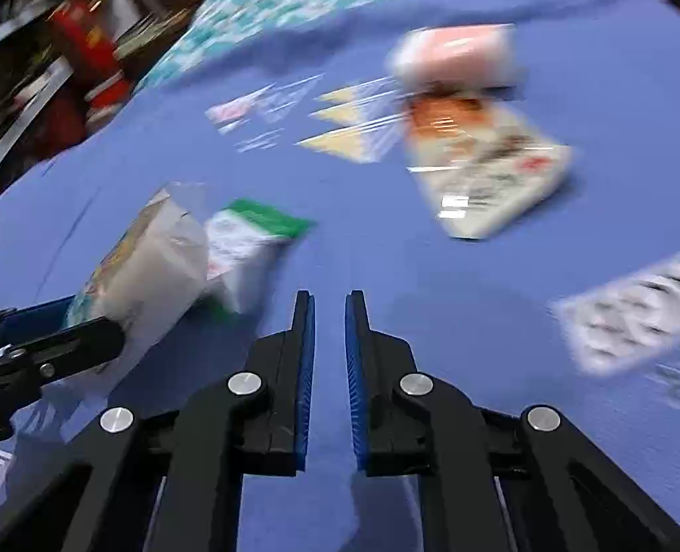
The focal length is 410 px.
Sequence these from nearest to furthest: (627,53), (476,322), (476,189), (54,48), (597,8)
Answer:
(476,322) < (476,189) < (627,53) < (597,8) < (54,48)

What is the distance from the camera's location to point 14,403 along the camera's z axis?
0.329ft

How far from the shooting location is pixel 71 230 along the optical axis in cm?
36.4

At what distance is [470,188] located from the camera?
8.86 inches

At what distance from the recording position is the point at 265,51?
1.477 ft

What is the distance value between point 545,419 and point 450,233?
0.515 feet

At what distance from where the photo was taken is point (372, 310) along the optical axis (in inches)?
7.92

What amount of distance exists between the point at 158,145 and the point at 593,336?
0.458 meters

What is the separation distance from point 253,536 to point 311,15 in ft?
2.454

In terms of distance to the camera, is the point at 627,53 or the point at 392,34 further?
the point at 392,34

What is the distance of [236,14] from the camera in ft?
2.428

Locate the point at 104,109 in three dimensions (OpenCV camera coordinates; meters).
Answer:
(-1.154, -0.770, 1.632)

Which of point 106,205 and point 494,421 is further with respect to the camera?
point 106,205

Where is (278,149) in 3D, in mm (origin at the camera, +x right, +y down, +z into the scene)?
(-52, -106, 329)

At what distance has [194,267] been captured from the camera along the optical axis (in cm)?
16.3

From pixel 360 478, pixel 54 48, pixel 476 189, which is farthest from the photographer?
pixel 54 48

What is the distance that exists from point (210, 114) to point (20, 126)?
1.259 metres

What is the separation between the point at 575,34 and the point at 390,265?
0.316 metres

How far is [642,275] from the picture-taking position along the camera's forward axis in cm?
15.6

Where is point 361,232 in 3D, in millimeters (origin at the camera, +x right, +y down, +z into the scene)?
(13, -25, 236)

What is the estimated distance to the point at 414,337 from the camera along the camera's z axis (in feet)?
0.604

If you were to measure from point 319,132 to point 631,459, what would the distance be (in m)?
0.313

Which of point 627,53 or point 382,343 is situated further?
point 627,53
